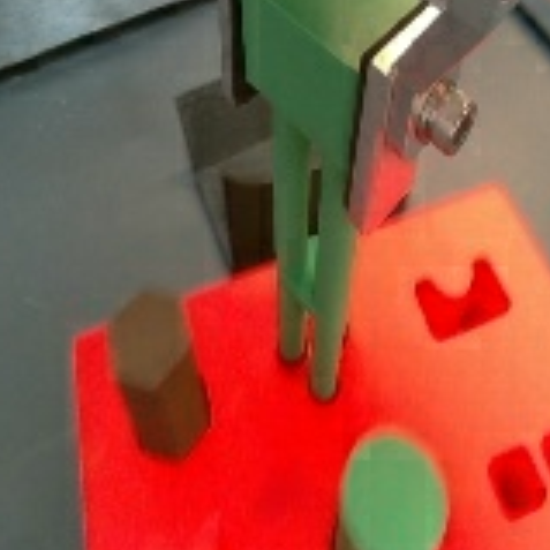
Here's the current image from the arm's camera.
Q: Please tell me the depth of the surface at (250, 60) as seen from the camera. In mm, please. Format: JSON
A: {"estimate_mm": 142}
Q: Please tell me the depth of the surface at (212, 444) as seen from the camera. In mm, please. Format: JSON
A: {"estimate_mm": 233}
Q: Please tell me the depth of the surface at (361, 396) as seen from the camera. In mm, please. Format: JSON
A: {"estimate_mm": 240}
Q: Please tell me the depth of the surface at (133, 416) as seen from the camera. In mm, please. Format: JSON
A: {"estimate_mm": 210}
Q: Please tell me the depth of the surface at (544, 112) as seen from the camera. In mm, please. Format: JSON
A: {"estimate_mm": 387}
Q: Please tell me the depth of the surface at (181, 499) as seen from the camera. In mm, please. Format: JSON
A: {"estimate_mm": 223}
